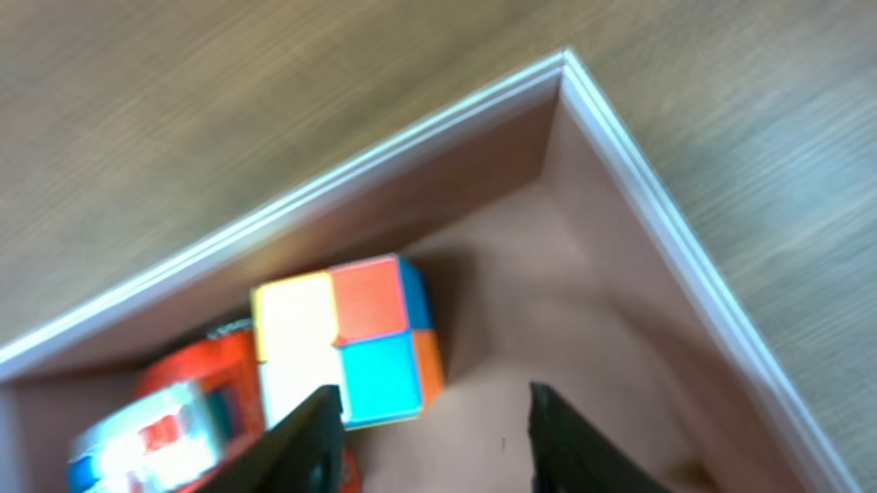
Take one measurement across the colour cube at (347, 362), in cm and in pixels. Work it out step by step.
True size ~ 5.3 cm
Edge pixels: (331, 269), (359, 426)
Size in pixels = sqrt((359 - 331)**2 + (426 - 269)**2) = 159 px
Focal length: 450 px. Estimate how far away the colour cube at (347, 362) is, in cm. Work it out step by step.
Distance = focal length * true size / size in pixels = 450 * 5.3 / 159 = 15.0 cm
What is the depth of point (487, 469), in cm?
18.4
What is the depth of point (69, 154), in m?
0.251
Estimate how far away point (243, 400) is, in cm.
14.9
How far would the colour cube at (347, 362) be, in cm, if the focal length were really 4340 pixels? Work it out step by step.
Distance = focal length * true size / size in pixels = 4340 * 5.3 / 159 = 144.7 cm
